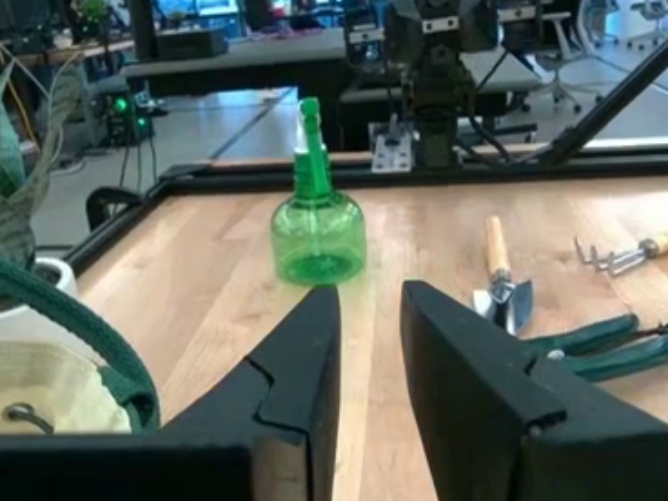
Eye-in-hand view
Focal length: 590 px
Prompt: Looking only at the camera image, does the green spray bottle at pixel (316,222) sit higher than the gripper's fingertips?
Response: Yes.

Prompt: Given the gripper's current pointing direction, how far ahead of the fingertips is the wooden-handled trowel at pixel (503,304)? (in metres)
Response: 0.284 metres.

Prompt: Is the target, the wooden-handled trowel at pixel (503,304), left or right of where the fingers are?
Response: Right.

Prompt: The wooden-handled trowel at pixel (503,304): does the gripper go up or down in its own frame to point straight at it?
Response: Down.

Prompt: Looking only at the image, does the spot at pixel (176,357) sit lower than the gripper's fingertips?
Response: Yes.

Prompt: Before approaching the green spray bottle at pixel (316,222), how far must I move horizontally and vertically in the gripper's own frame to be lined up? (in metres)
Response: Left by 0.004 metres, down by 0.134 metres.

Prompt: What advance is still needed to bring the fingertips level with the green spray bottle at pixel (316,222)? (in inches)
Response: 14.6 inches.

